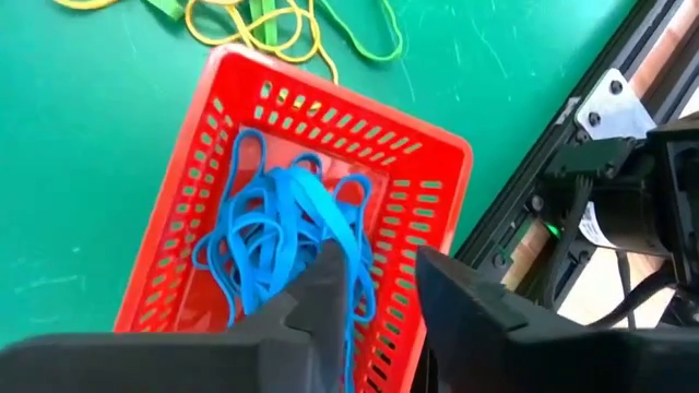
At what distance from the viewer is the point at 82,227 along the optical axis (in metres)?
0.157

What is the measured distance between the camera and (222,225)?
0.159 meters

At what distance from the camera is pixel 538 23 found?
23.0cm

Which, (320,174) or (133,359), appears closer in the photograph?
(133,359)

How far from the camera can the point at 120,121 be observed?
0.160 metres

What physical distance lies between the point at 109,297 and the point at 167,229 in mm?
72

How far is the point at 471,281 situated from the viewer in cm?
8.1

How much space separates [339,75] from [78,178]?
0.132 metres

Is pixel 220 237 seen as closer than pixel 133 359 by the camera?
No

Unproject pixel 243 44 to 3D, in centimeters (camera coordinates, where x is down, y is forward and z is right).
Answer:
(-7.5, 17.4, -5.5)

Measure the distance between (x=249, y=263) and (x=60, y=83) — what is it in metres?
0.114

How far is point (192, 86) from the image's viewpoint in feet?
0.555

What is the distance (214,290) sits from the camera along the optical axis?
169 millimetres

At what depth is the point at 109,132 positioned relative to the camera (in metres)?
0.159

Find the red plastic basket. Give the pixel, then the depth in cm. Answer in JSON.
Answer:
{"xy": [421, 164], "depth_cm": 16.8}

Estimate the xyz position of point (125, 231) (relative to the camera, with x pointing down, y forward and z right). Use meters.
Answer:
(0.016, 0.163, -0.106)

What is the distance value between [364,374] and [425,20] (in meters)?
0.195

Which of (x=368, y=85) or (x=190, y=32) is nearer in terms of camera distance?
(x=190, y=32)
